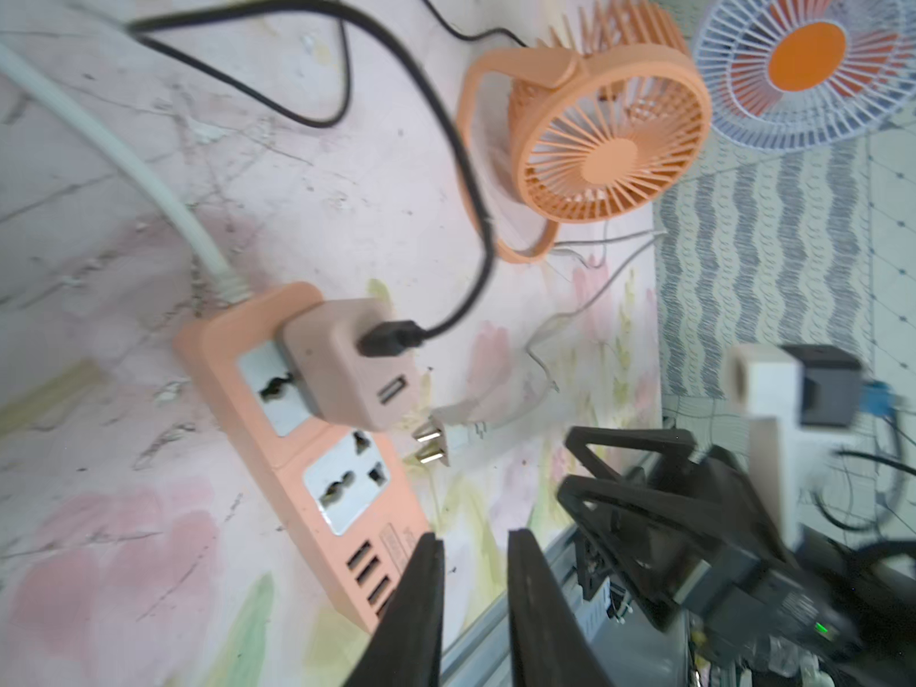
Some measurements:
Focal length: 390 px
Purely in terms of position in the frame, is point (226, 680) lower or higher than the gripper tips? Point (226, 680) is lower in the frame.
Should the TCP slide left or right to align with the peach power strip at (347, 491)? Easy: left.
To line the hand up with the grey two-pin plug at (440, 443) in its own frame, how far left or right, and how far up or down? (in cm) Move the gripper 2.3 centimetres to the left and 8.2 centimetres down.
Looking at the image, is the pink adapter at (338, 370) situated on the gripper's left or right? left
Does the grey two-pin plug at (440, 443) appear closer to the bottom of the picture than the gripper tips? No.
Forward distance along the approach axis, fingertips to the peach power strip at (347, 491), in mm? 60 millimetres more.
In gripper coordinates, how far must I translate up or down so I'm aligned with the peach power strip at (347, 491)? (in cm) The up/down offset of the peach power strip at (347, 491) from the tool axis, in the tool frame, is 4.6 centimetres down.
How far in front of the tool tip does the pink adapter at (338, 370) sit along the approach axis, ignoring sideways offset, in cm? Approximately 4.3 centimetres.
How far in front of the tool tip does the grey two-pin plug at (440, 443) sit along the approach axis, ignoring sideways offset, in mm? 129 millimetres more.
